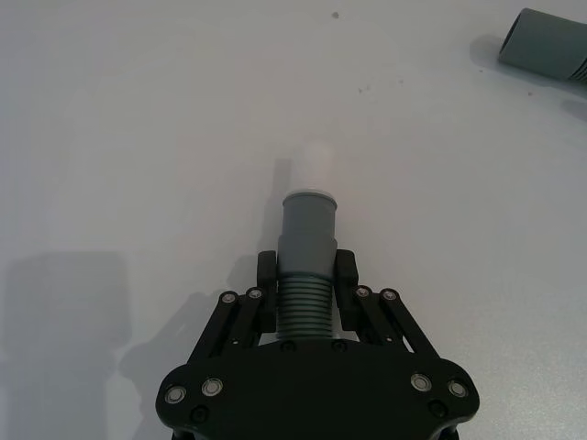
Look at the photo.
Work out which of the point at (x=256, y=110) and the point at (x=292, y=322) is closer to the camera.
the point at (x=292, y=322)
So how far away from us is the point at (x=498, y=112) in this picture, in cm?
21.7 cm
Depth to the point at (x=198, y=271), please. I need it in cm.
17.4 cm
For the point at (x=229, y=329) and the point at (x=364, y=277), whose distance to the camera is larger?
the point at (x=364, y=277)
